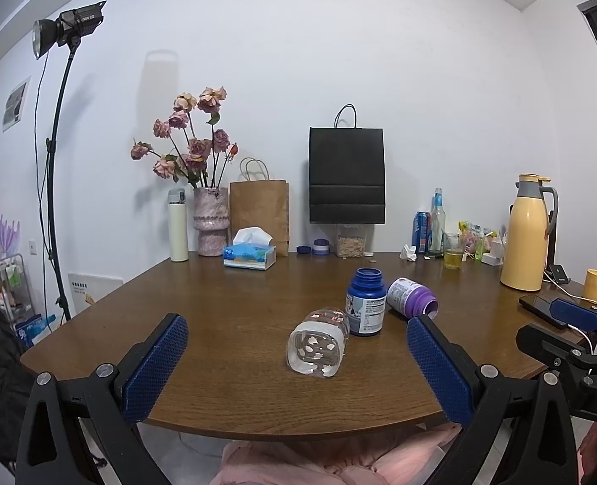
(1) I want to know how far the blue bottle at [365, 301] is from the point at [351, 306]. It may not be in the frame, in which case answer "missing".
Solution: Somewhere around 2.5 centimeters.
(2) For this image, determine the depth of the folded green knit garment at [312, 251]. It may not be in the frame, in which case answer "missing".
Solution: missing
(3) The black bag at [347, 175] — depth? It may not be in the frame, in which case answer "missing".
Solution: Depth: 80.9 centimeters.
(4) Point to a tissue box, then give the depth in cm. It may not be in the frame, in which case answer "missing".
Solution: [249, 256], 71.8 centimeters
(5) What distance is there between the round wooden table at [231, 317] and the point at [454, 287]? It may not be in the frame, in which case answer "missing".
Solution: Roughly 52.1 centimeters in a straight line.
